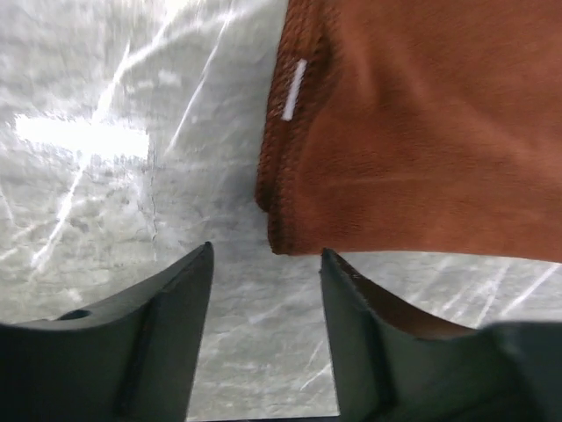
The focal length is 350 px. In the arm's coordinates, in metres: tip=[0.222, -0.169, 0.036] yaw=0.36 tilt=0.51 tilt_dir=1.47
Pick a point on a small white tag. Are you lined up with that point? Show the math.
Small white tag: pixel (301, 66)
Where the gripper would land: (254, 224)
Gap right in the picture: about 0.020 m
Gap up in the picture: about 0.075 m
Picture right, in the arm's axes = (cos(yaw), sin(yaw)) = (cos(0.36), sin(0.36)) = (0.936, 0.352)
Picture up, in the arm's axes = (-sin(yaw), cos(yaw)) = (-0.352, 0.936)
Move = gap right * picture right + gap up * picture up = 0.020 * (0.936, 0.352) + 0.075 * (-0.352, 0.936) = (-0.008, 0.077) m
Target = tip + move = (0.222, -0.169) + (-0.008, 0.077) = (0.214, -0.092) m
Length of the move = sqrt((-0.008)^2 + 0.077^2) = 0.077 m
Lined up (within 0.02 m)? 0.077 >= 0.02, so no
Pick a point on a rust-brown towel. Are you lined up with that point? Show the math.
Rust-brown towel: pixel (414, 125)
Where the gripper would land: (254, 224)
Gap right in the picture: about 0.073 m
Gap up in the picture: about 0.050 m
Picture right, in the arm's axes = (cos(yaw), sin(yaw)) = (cos(0.36), sin(0.36)) = (0.936, 0.352)
Picture up, in the arm's axes = (-sin(yaw), cos(yaw)) = (-0.352, 0.936)
Move = gap right * picture right + gap up * picture up = 0.073 * (0.936, 0.352) + 0.050 * (-0.352, 0.936) = (0.051, 0.072) m
Target = tip + move = (0.222, -0.169) + (0.051, 0.072) = (0.273, -0.097) m
Length of the move = sqrt(0.051^2 + 0.072^2) = 0.088 m
Lined up (within 0.02 m)? 0.088 >= 0.02, so no
